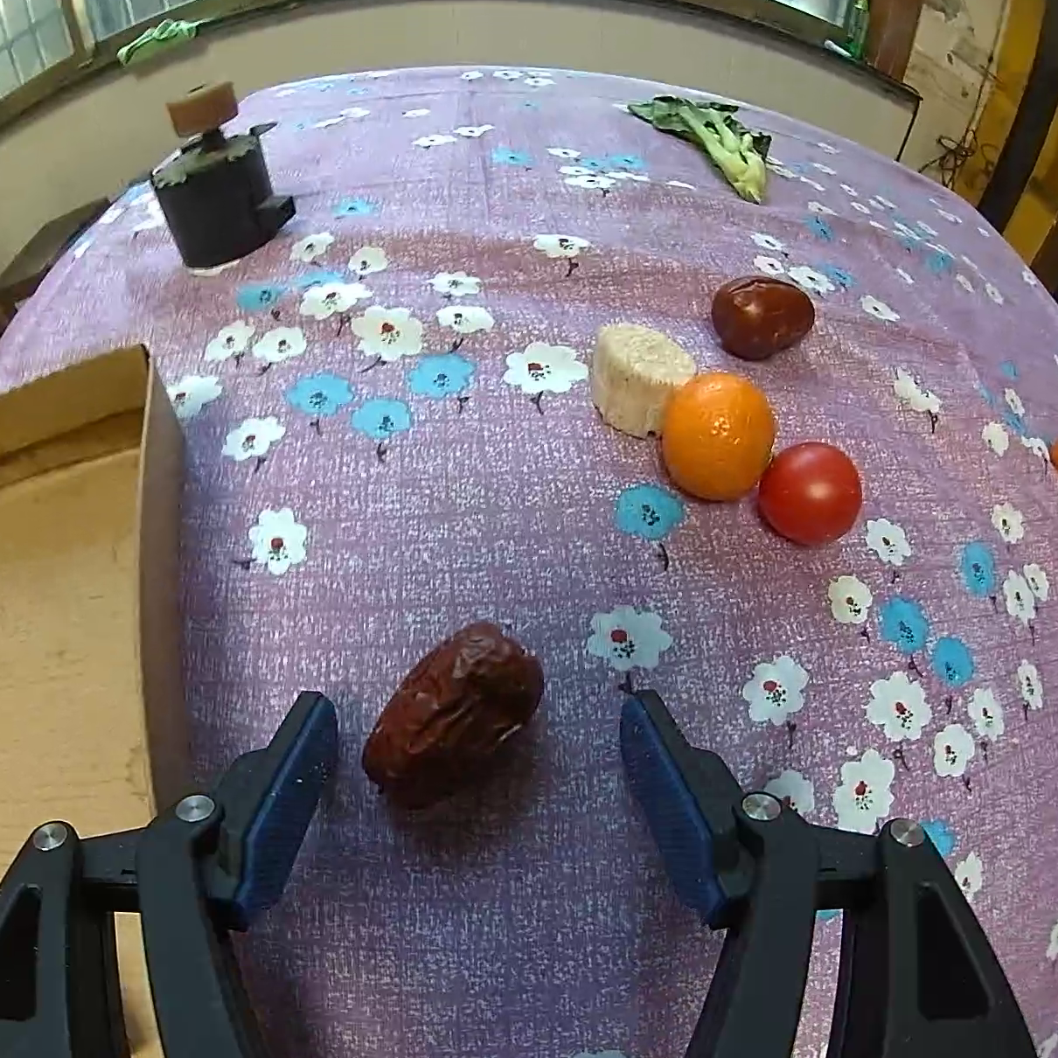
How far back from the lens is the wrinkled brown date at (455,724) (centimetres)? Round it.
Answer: 10 centimetres
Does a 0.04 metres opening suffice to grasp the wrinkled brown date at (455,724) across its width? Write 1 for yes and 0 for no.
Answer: 1
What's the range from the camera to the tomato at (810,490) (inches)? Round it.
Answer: 5 inches
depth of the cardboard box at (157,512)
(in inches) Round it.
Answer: 5 inches
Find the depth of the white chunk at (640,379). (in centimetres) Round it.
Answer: 14 centimetres
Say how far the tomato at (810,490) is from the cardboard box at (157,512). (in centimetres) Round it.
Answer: 17 centimetres
